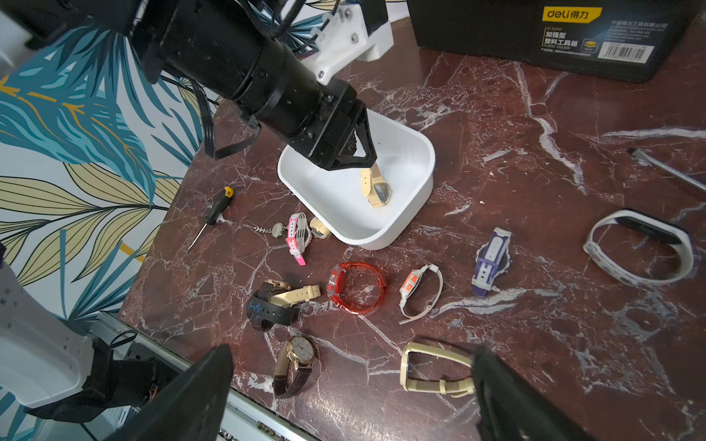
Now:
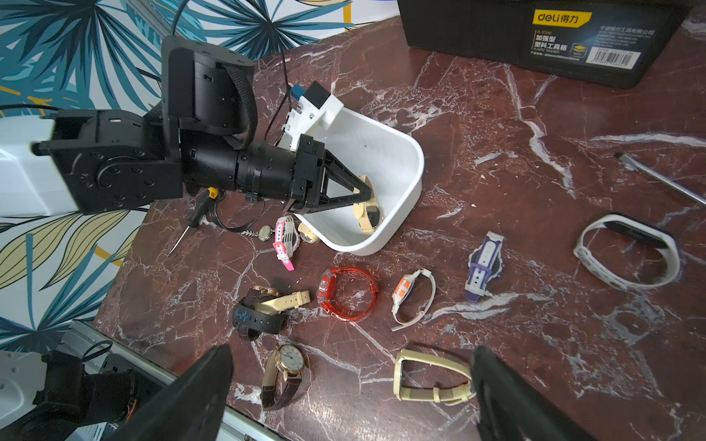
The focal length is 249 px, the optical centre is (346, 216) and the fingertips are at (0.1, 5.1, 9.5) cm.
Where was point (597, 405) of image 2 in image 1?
[605, 401]
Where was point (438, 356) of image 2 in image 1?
[444, 349]
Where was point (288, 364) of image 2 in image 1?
[299, 354]
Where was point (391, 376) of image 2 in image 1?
[398, 368]
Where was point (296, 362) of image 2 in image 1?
[306, 353]
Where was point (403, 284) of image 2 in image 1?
[411, 279]
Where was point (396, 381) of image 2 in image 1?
[402, 372]
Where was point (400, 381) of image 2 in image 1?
[406, 373]
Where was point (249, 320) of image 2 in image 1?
[262, 311]
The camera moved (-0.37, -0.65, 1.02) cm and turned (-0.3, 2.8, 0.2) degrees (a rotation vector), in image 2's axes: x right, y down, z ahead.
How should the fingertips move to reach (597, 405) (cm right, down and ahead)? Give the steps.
Same point in image 1: (605, 401)
Lens distortion: small
With the camera's turn undone = (605, 401) rotated by (0.3, -2.8, -0.2) degrees = (581, 389)
Parallax in x = 581 − 597 = -16 px
Pixels from centre = 581 − 346 = 235 px
Depth = (focal length × move right − pixels from centre × move ahead) ÷ parallax = (249 × (-0.37) − 235 × 1.02) ÷ (-16) = (-92.13 − 239.7) ÷ (-16) = -331.83 ÷ (-16) = 20.7 cm
Right of the camera ≈ 21.0 cm
Down from the camera ≈ 14.7 cm
From the fingertips = (right, down, depth) − fingertips = (21.0, 14.7, 20.7) − (0.1, 5.1, 9.5) = (20.9, 9.6, 11.2) cm
Between the fingers? no
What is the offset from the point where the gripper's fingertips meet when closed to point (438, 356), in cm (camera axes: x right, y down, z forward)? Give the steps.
Same point in image 1: (444, 349)
Lens distortion: small
With the camera's turn undone = (444, 349) rotated by (0.3, -2.8, -0.2) degrees = (430, 345)
Parallax in y = 345 − 356 = -11 px
Pixels from centre = 345 − 216 = 129 px
Depth = (focal length × move down − pixels from centre × move ahead) ÷ parallax = (249 × (-0.65) − 129 × 1.02) ÷ (-11) = (-161.85 − 131.58) ÷ (-11) = -293.43 ÷ (-11) = 26.7 cm
Right of the camera ≈ 9.9 cm
Down from the camera ≈ 14.0 cm
From the fingertips = (right, down, depth) − fingertips = (9.9, 14.0, 26.7) − (0.1, 5.1, 9.5) = (9.8, 8.9, 17.2) cm
Between the fingers? no
